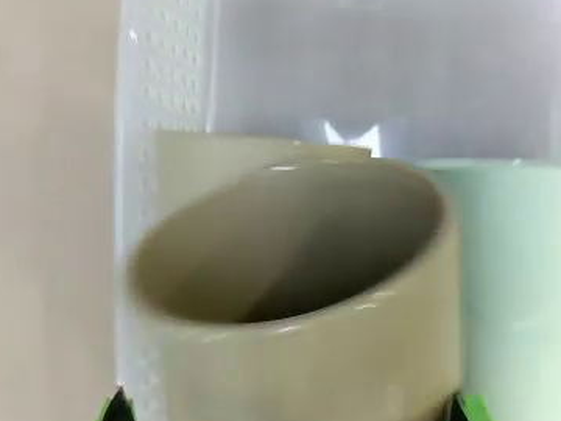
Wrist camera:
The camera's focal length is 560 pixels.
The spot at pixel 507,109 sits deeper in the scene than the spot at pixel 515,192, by 82 millimeters.
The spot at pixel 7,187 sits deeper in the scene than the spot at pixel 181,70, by 55 millimeters.
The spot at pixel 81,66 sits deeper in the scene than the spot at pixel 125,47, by 87 millimeters.
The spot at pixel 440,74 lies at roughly 254 millimeters from the camera.
